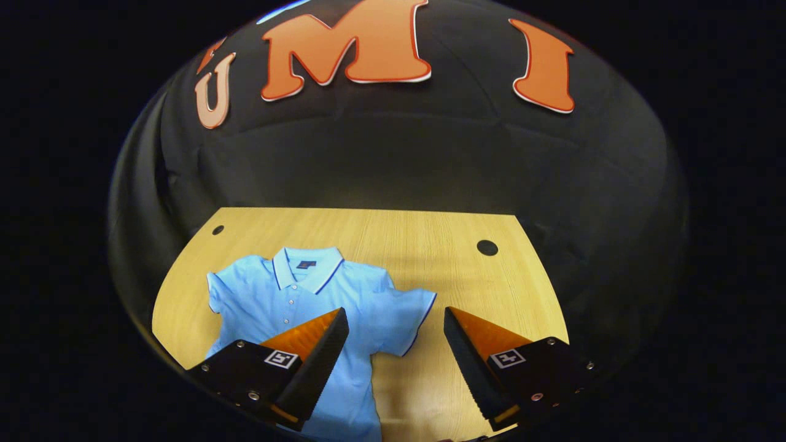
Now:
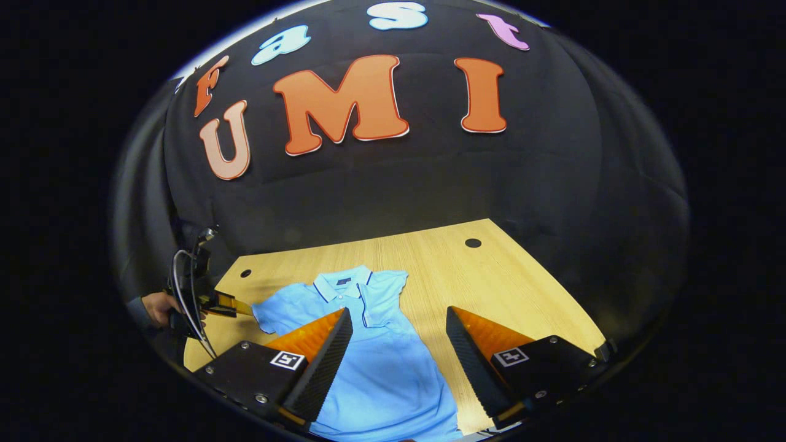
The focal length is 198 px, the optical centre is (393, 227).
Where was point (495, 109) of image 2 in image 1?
[563, 84]
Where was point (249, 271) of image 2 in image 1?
[222, 228]
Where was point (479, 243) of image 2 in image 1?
[494, 250]
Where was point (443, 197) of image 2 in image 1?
[463, 176]
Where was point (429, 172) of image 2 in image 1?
[451, 139]
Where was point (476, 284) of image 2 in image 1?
hidden
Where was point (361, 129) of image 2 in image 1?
[357, 68]
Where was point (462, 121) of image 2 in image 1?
[515, 83]
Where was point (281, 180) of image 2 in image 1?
[259, 130]
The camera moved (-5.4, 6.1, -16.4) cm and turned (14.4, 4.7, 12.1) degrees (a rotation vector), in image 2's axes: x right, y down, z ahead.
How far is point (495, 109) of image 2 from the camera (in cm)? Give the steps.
Same point in image 1: (563, 84)
Lens distortion: too large to triangulate
Estimated depth ≈ 42.0 cm
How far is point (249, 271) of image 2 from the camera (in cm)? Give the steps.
Same point in image 1: (222, 228)
Lens distortion: too large to triangulate
Estimated depth ≈ 57.8 cm
